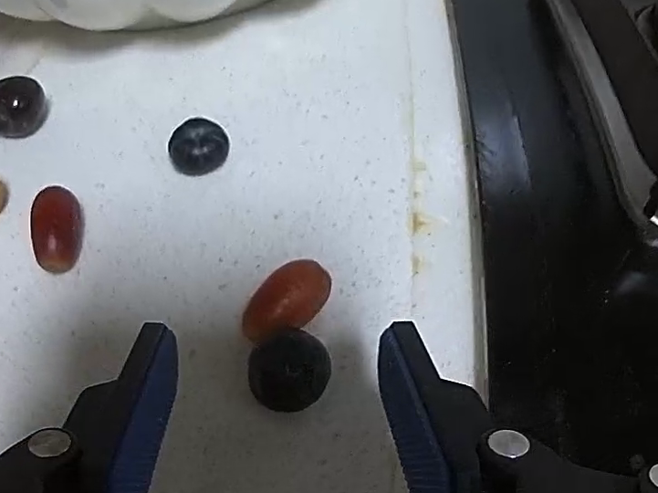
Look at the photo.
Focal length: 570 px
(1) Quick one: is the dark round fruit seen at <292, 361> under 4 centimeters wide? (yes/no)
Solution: yes
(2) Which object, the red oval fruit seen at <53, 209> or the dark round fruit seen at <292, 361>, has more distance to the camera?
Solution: the red oval fruit
